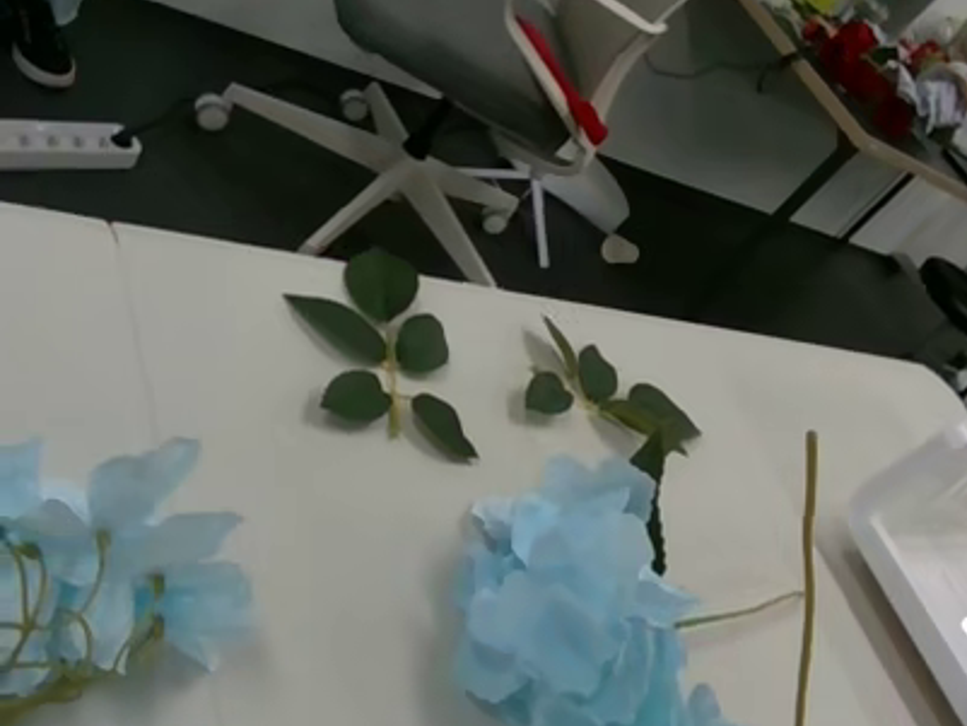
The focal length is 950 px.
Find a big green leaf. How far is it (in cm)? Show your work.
Location: (338, 326)
Opposite edges: (313, 298), (378, 362)
Span in pixels = √((378 - 313)² + (362 - 298)²) = 91 px
Real span ≈ 4.9 cm
Depth = focal length × real span / span in pixels = 950 × 4.9 / 91 = 51.2 cm
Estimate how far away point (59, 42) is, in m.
1.607
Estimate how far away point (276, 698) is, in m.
0.350
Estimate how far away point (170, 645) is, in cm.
33.5
